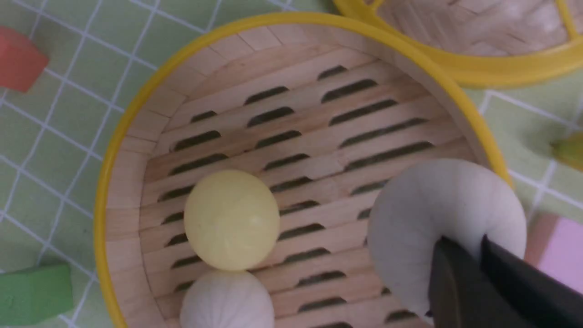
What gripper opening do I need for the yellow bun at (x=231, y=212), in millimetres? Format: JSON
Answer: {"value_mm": 51}
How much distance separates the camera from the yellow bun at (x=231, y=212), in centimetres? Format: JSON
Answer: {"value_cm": 22}
